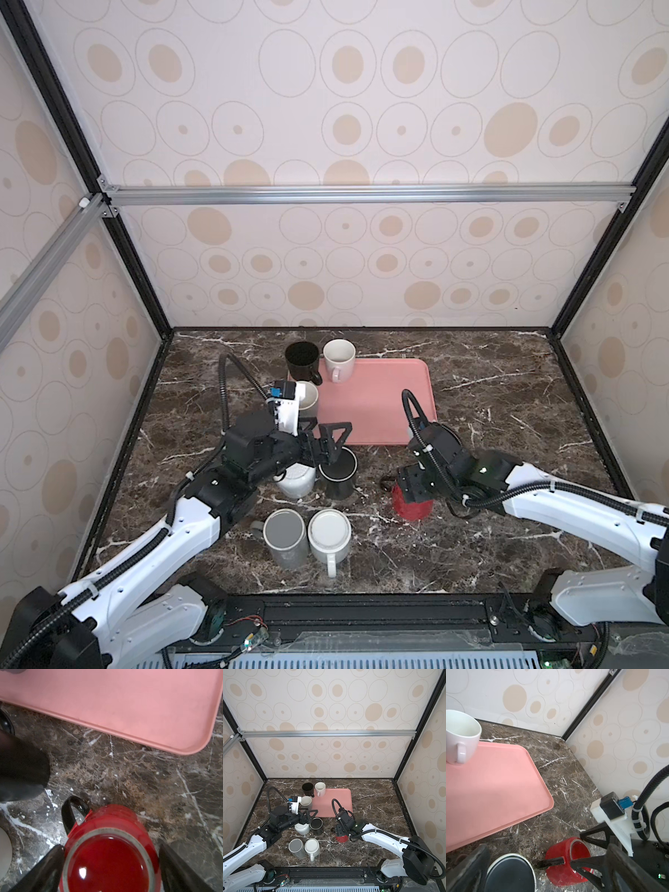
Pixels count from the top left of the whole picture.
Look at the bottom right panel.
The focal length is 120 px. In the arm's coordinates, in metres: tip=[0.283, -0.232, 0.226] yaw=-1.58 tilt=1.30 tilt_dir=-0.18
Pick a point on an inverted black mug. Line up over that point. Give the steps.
Inverted black mug: at (511, 872)
Where the gripper would land: (499, 878)
Gap right in the picture ≈ 0.015 m
Gap up in the picture ≈ 0.008 m
Picture right, in the arm's axes = (cos(yaw), sin(yaw)) = (cos(-1.58), sin(-1.58)) = (-0.009, -1.000)
Picture up, in the arm's axes = (-sin(yaw), cos(yaw)) = (1.000, -0.009)
Move = gap right × picture right + gap up × picture up = 0.015 × (-0.009, -1.000) + 0.008 × (1.000, -0.009) = (0.008, -0.015) m
Target = tip + move = (0.283, -0.232) + (0.008, -0.015) = (0.291, -0.247) m
Distance to move = √(0.008² + (-0.015)²) = 0.017 m
Lined up before the move (within 0.02 m)? 0.017 < 0.02, so yes
